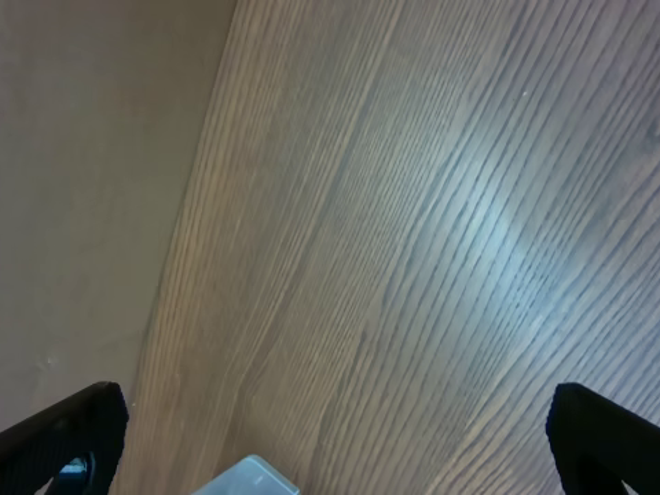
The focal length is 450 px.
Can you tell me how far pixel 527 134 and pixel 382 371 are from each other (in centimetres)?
24.1

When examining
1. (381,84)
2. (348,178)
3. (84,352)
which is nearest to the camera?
(381,84)

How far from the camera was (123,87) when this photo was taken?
0.380 meters

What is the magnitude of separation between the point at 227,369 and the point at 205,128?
272 millimetres

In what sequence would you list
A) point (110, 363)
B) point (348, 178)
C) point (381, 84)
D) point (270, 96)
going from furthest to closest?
point (110, 363)
point (270, 96)
point (348, 178)
point (381, 84)

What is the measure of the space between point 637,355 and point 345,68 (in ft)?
1.061

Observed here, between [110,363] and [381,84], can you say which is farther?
[110,363]

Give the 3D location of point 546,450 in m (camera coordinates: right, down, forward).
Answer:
(0.176, 0.165, 0.360)

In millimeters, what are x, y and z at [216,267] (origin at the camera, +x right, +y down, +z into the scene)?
(-127, 22, 502)

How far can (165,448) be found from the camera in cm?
59.5

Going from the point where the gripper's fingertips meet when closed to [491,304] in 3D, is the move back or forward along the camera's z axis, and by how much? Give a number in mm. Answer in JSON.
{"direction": "forward", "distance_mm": 268}

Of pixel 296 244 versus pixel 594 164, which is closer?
pixel 594 164

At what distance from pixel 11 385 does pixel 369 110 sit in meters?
0.429

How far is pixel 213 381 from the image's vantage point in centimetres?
53.2

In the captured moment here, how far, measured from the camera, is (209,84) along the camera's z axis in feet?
1.512

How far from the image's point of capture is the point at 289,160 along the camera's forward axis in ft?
1.428

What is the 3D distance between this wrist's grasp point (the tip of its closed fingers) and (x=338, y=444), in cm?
40.0

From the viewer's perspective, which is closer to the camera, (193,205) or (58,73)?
(58,73)

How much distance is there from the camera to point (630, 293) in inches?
12.42

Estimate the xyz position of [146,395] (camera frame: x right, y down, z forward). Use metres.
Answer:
(-0.246, 0.198, 0.597)

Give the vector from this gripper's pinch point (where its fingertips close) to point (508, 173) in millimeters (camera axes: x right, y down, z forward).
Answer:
(137, -91, 248)

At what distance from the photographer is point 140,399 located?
60.4cm

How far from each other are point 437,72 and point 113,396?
1.120 feet

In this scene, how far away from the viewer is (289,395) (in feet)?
1.572

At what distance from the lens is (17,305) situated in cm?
39.4

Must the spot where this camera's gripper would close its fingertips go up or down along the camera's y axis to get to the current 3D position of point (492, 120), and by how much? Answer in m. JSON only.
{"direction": "up", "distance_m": 0.132}

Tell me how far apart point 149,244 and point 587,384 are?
0.444m
